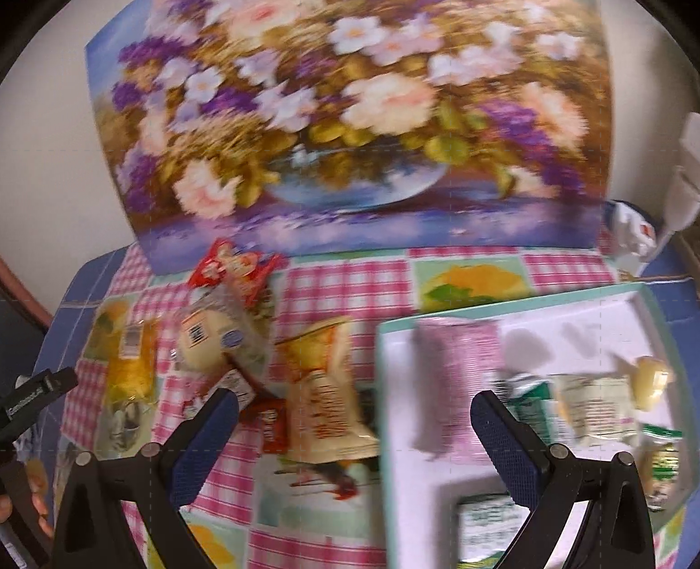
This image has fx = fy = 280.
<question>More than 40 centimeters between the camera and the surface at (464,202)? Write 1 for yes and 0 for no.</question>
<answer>0</answer>
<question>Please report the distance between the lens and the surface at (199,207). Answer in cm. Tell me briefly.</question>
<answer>Somewhere near 27.3 centimeters.</answer>
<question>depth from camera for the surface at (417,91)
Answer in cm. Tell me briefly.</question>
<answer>About 18.7 centimeters.</answer>
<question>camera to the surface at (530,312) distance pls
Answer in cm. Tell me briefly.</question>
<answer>Approximately 19.5 centimeters.</answer>
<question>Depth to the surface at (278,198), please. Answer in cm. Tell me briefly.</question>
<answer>Roughly 26.1 centimeters from the viewpoint.</answer>
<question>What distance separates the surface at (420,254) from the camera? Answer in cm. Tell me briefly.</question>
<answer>Roughly 27.3 centimeters.</answer>
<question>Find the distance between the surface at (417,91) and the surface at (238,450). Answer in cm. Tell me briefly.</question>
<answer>Best guess: 32.6 centimeters.</answer>
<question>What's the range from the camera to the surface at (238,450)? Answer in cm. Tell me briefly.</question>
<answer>It's roughly 18.0 centimeters from the lens.</answer>
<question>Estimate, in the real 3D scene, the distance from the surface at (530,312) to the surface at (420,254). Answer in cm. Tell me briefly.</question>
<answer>12.2 centimeters</answer>
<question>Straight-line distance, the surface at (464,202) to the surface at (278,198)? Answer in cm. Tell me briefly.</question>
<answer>~17.8 centimeters</answer>
